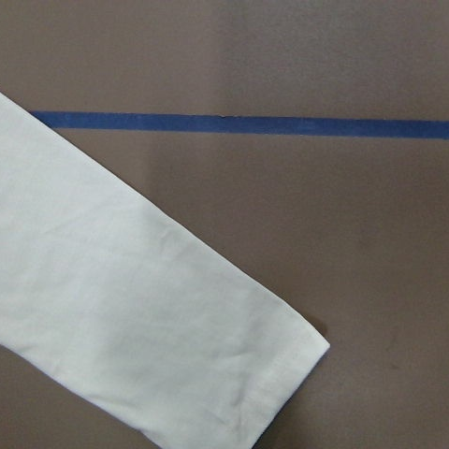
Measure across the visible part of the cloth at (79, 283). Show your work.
True span ≈ 12.7 cm
Edge pixels: (26, 358), (142, 197)
Span in pixels = √((142 - 26)² + (358 - 197)²) = 198 px
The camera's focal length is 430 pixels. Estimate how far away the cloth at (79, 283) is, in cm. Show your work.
Depth = focal length × true span / span in pixels = 430 × 12.7 / 198 = 27.6 cm
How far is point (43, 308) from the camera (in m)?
0.27
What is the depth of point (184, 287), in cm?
26.2
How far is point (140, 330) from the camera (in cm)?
26.6
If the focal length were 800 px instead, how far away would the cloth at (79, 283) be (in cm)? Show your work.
Depth = focal length × true span / span in pixels = 800 × 12.7 / 198 = 51.3 cm
